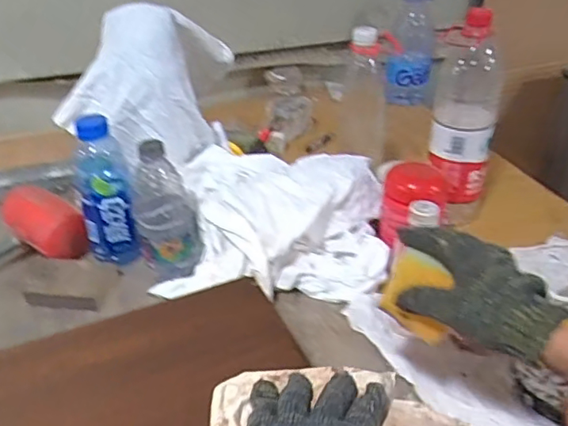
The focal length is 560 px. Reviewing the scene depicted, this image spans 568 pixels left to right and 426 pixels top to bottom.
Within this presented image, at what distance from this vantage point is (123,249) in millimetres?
749

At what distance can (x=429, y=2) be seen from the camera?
1.060 meters

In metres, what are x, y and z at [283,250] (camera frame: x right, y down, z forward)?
(-0.001, 0.047, 0.698)

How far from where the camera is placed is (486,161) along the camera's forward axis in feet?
2.530

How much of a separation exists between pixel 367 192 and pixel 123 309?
1.136 ft

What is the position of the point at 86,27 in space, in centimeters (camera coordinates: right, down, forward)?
(-37.9, -35.7, 106.9)

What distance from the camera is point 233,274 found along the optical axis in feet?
2.238

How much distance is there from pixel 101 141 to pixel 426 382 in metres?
0.472

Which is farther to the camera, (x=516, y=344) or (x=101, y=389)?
(x=101, y=389)

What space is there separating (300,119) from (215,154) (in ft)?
0.934

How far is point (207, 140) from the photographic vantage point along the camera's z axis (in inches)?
33.53

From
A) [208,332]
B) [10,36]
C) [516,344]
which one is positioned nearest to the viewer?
[516,344]

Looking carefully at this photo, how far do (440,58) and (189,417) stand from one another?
965 millimetres

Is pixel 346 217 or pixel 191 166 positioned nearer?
pixel 346 217

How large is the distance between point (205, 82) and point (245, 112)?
0.770 feet

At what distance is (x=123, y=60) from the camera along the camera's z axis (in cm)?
76.2

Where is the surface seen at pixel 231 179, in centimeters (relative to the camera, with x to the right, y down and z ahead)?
(-7.5, -4.8, 79.6)

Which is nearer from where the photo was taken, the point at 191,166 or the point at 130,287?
the point at 130,287

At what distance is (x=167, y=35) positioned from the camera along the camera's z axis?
783 mm

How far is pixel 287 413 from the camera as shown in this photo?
0.395 metres

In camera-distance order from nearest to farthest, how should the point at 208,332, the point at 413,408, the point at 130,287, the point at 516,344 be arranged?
the point at 516,344 → the point at 413,408 → the point at 208,332 → the point at 130,287

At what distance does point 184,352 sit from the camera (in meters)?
0.501

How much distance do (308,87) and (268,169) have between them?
53.0cm
